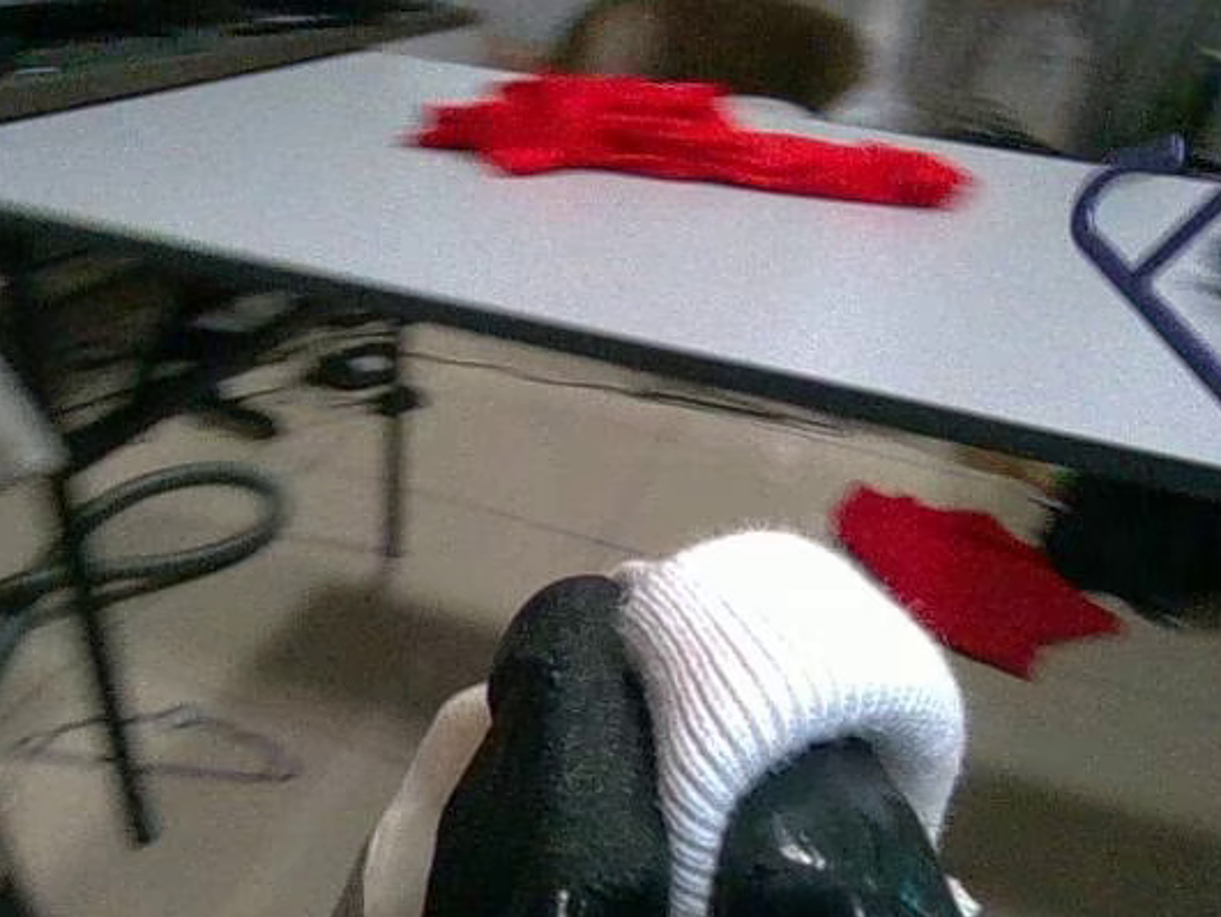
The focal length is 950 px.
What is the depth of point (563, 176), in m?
0.716
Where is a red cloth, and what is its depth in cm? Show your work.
Pixel: (630, 125)
Edge pixels: (431, 114), (920, 153)
Size in the image = √((920 - 431)² + (153 - 114)²) = 491 px
Real size ≈ 40.1 cm
Distance from the camera = focal length · real size / size in the image = 950 · 40.1 / 491 = 77.6 cm
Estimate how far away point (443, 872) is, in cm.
6.3
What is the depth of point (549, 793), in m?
0.060
